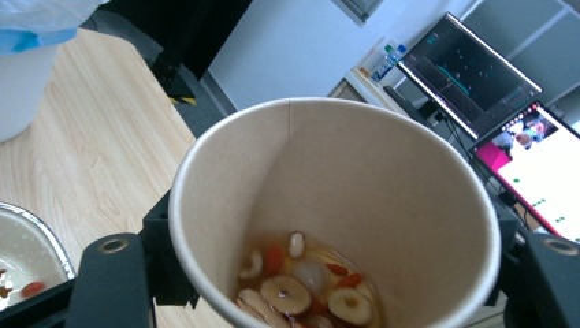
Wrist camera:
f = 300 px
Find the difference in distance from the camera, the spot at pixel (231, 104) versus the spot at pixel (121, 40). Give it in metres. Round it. About 1.2 metres
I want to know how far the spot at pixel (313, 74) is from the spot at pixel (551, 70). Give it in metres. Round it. About 1.3 metres
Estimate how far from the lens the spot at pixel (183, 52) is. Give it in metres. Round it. About 1.5 metres
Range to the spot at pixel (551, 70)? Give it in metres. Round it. About 1.6 metres
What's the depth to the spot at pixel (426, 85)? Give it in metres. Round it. About 1.6 metres
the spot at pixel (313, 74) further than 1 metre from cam Yes
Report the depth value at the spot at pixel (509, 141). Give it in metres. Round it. About 1.4 metres
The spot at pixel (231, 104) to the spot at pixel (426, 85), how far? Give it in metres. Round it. About 1.1 metres
